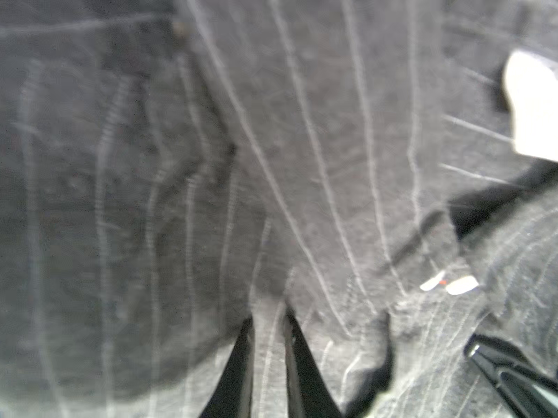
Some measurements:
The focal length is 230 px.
camera-to-pixel (447, 115) distance (cm): 7.7
sensor-to-pixel (133, 162) distance (cm): 6.1
lens-to-pixel (28, 139) distance (cm): 5.2
camera range to pixel (163, 392) (cm): 9.3
pixel (402, 90) distance to camera (cm): 6.7
